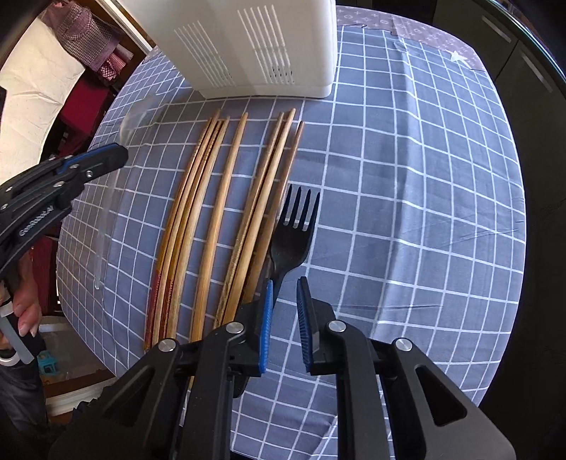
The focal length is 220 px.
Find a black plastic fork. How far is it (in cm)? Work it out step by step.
Pixel: (289, 246)
Edges: (271, 239), (309, 249)
Apparent size = sqrt((309 - 271)^2 + (249 - 239)^2) = 39 px
Actual size ≈ 2.6 cm
Depth = focal length * actual size / apparent size = 220 * 2.6 / 39 = 14.7 cm
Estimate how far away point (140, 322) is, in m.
0.162
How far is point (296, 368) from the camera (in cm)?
13.1
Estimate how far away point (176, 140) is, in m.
0.183
